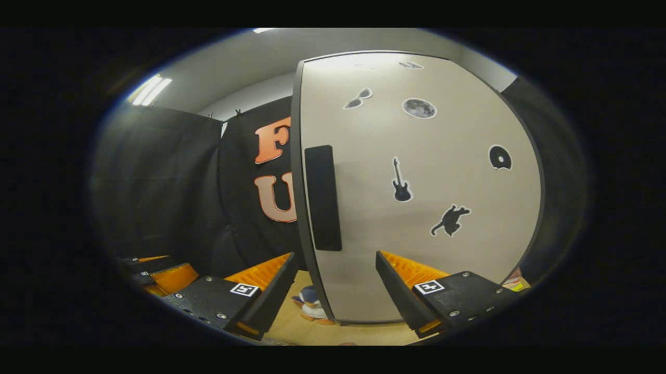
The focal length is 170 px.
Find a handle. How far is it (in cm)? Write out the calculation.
Position in the image: (322, 197)
Edges: (308, 200), (337, 197)
Size in pixels = √((337 - 308)² + (200 - 197)²) = 29 px
Physical size ≈ 3.3 cm
Distance from the camera = focal length · physical size / size in pixels = 170 · 3.3 / 29 = 19.3 cm
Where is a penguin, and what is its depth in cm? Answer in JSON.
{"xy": [311, 306], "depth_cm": 36.6}
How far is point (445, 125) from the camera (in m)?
0.155
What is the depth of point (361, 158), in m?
0.181
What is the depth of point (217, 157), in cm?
70.6
